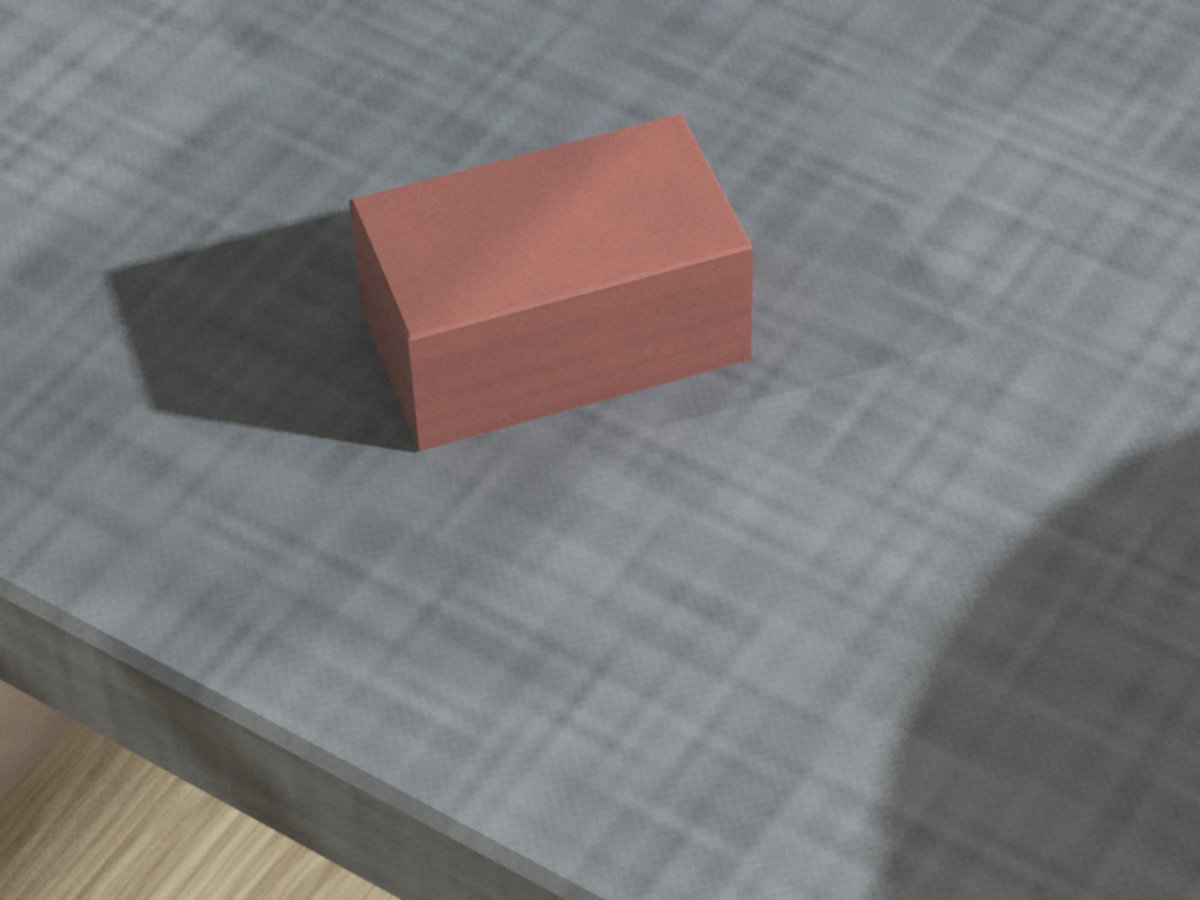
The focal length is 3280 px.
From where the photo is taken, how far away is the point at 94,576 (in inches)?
20.32

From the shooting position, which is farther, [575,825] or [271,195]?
[271,195]

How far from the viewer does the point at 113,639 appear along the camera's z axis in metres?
0.508

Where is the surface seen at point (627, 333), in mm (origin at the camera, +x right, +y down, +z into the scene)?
(4, -19, 527)

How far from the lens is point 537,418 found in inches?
21.04

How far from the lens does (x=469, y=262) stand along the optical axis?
1.708 feet

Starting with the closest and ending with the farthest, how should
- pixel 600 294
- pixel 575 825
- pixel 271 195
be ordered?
pixel 575 825 → pixel 600 294 → pixel 271 195

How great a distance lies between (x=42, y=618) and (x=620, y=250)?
10.8 cm

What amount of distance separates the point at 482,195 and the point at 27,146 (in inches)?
3.82

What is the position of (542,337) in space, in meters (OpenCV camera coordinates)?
(-0.009, -0.018, 0.521)

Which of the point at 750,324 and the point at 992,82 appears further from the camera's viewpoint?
the point at 992,82

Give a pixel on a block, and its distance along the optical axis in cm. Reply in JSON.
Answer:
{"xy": [553, 280], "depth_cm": 51.8}

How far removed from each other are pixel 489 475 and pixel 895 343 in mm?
72

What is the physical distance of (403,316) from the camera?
20.21 inches

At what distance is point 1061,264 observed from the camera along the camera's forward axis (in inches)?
21.86

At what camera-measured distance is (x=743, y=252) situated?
52.2cm

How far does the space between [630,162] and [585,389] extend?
38mm

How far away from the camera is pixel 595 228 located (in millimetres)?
525
